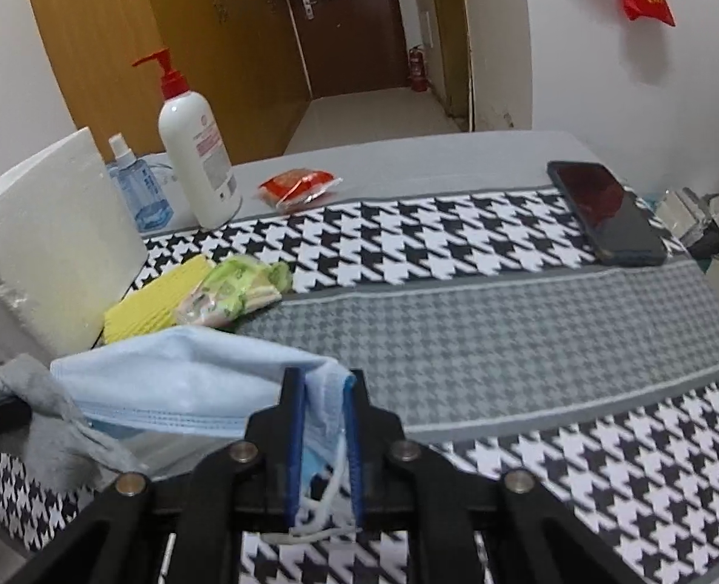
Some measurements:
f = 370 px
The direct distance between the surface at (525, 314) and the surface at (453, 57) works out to 267 cm.
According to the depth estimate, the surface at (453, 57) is 222 cm from the camera.
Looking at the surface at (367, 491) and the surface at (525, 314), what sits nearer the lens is the surface at (367, 491).
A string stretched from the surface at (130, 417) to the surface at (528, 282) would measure 26 cm.
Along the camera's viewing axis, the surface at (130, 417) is 14 cm out.
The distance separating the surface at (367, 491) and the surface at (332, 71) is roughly 391 cm.
